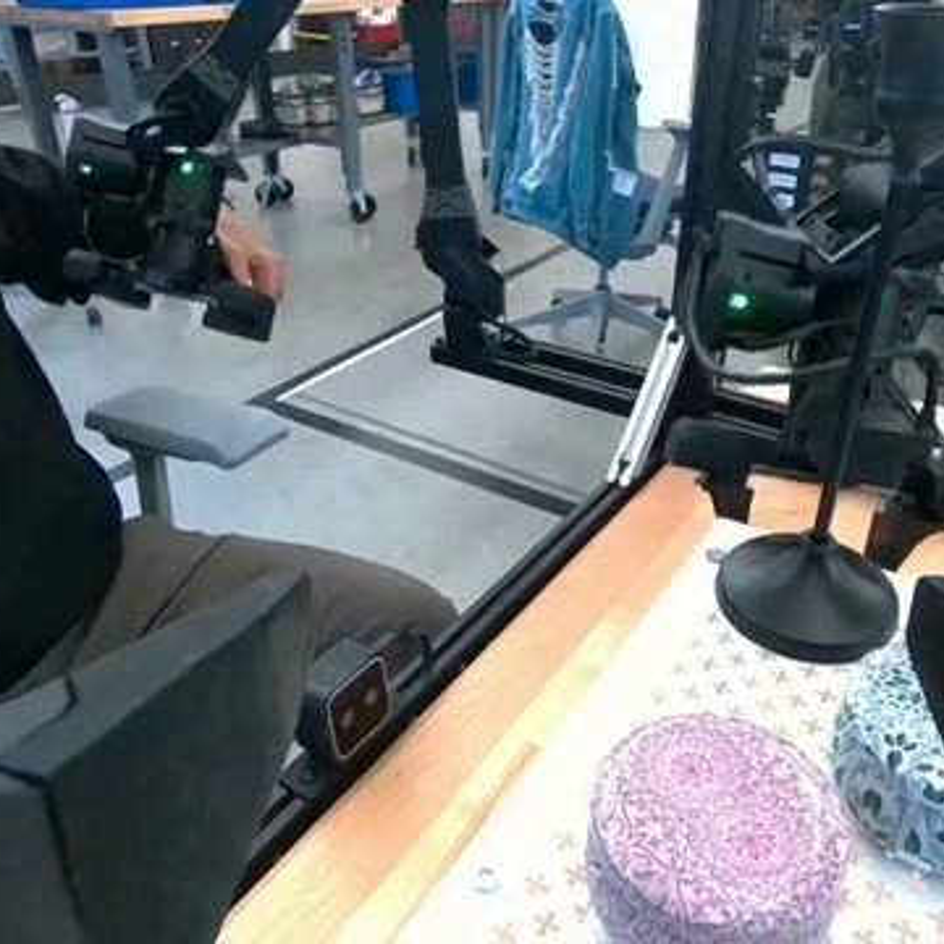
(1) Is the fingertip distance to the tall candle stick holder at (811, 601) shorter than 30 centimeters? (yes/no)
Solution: Yes
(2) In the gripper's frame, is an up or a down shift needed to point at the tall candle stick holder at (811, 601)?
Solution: Down
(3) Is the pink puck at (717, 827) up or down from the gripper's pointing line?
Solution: Down
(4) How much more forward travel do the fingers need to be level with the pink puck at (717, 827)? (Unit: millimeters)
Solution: 59 millimeters
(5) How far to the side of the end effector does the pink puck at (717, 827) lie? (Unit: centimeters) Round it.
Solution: Right by 3 centimeters
